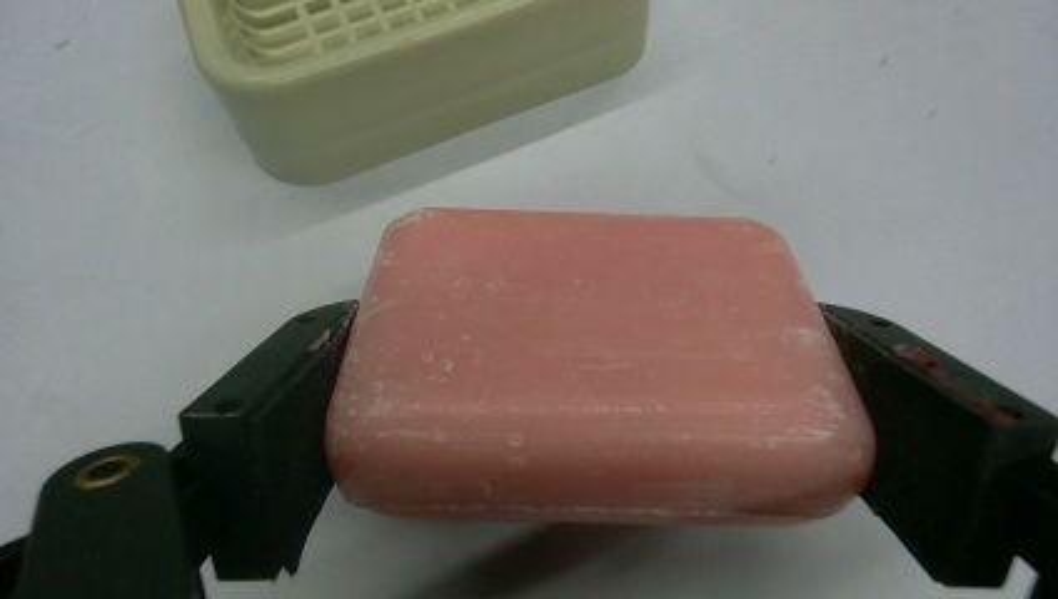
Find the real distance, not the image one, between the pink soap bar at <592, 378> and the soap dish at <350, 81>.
9.7cm
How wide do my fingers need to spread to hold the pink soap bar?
7.0cm
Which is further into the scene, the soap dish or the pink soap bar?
the soap dish
